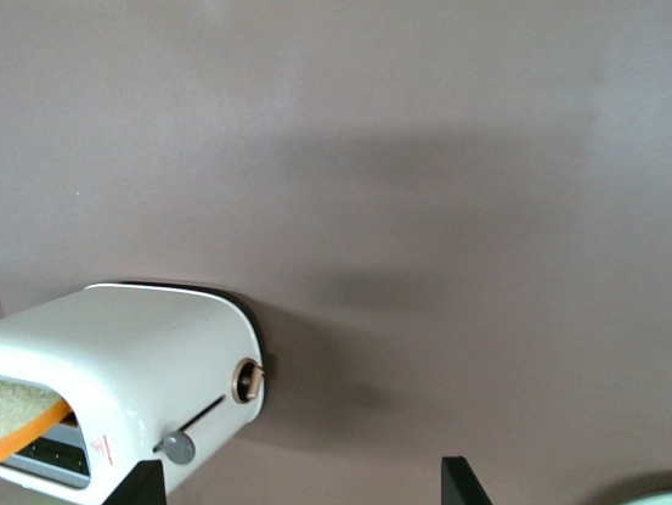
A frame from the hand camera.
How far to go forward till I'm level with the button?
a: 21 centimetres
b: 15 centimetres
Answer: b
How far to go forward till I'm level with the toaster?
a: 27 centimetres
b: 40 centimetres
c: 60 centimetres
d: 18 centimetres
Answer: d
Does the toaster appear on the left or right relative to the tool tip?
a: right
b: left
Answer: b
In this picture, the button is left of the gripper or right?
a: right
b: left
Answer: b
